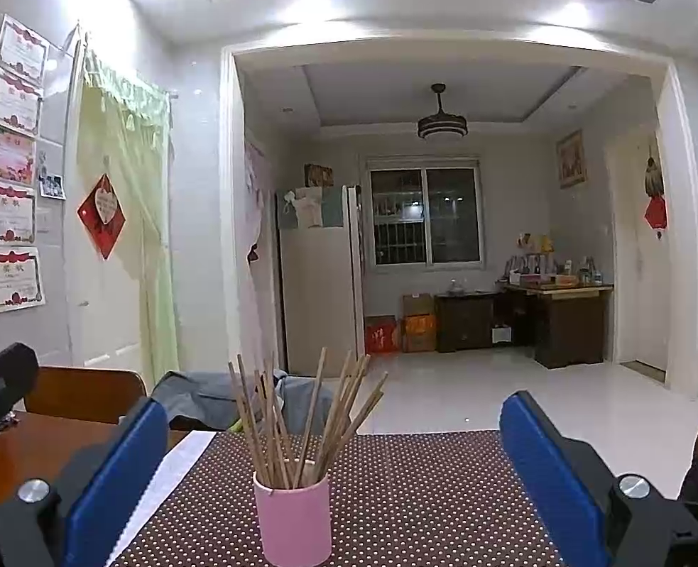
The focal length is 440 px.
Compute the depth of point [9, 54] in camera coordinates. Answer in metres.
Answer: 0.94 metres
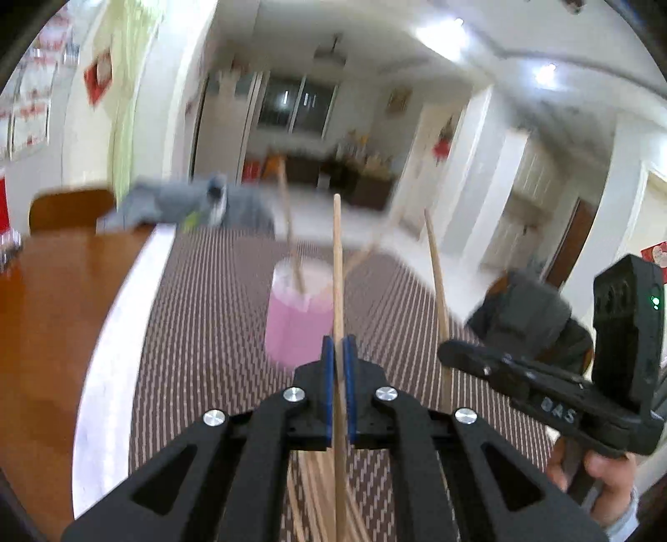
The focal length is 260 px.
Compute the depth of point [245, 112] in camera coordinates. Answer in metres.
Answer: 2.51 metres
